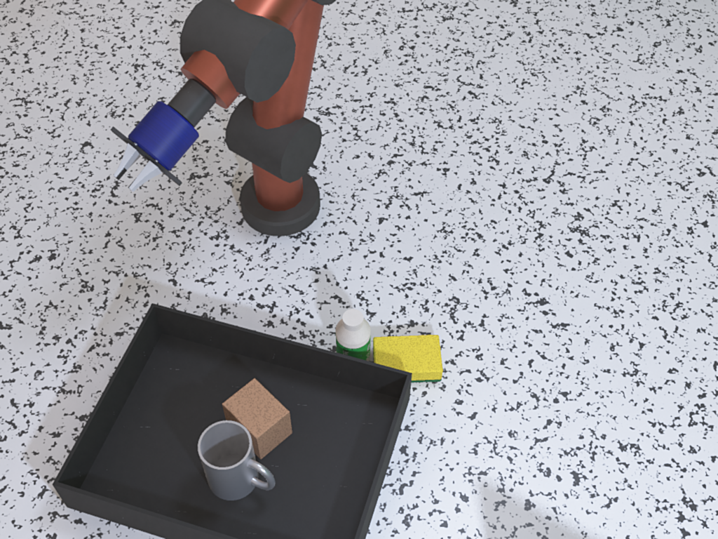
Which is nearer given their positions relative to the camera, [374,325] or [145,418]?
[145,418]

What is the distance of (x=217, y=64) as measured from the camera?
1154 mm

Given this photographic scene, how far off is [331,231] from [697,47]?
0.866m

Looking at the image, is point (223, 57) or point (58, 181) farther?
point (58, 181)

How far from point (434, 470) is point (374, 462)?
0.278 feet

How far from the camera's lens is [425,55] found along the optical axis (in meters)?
1.800

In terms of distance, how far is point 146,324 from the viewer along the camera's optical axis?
4.366ft

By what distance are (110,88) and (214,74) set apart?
666mm

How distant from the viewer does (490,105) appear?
1.712 meters

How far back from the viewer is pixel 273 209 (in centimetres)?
150.4

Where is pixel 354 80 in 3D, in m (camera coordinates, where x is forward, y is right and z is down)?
(1.755, -0.009, -0.366)

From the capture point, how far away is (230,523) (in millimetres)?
1216

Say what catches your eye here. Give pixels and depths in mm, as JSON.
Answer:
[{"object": "sponge", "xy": [411, 355], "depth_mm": 1342}, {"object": "mug", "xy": [228, 452], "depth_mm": 1266}]

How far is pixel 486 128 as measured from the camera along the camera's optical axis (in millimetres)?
1675

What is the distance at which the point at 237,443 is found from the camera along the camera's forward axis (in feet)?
4.087

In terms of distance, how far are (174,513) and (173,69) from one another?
0.912 metres

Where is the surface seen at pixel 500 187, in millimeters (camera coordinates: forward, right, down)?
(1587, 248, -144)

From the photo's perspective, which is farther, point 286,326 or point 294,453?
point 286,326
